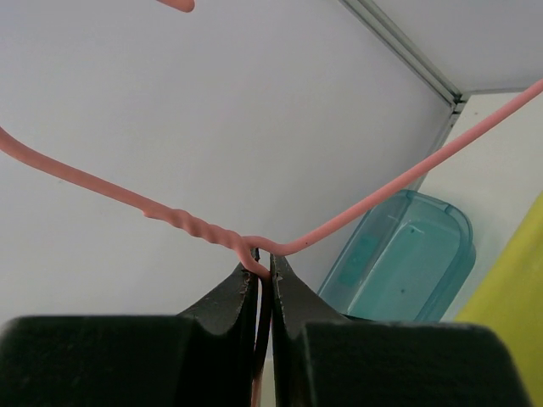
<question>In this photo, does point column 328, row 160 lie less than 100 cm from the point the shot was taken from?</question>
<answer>Yep</answer>
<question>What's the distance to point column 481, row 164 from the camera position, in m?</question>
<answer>Its depth is about 0.652 m.</answer>
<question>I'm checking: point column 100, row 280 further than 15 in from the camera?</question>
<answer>Yep</answer>
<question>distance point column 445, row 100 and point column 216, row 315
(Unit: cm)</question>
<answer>It's about 89.2 cm.</answer>
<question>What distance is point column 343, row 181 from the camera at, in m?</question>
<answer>0.757 m, roughly.</answer>
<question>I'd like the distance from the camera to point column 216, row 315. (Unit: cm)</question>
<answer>Maybe 7.7 cm.</answer>
